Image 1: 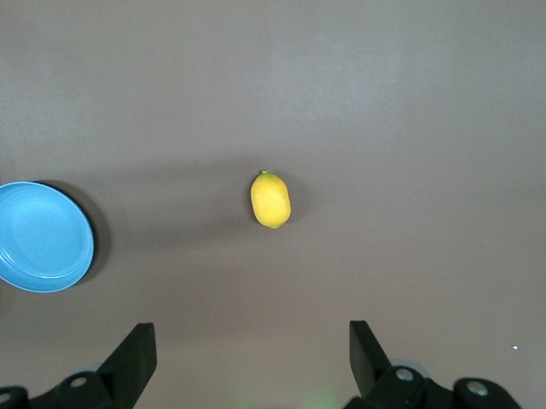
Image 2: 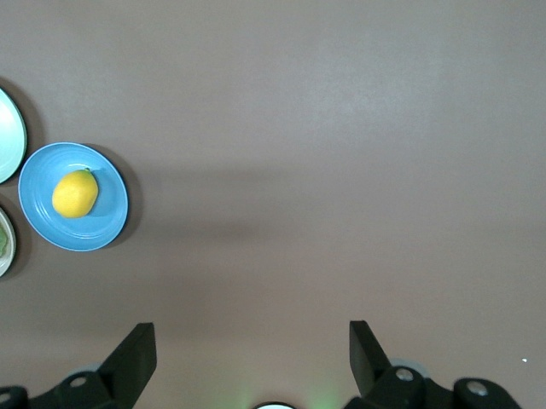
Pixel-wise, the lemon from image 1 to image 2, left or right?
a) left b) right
a
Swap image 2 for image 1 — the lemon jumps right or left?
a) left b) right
b
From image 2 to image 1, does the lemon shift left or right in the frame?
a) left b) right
b
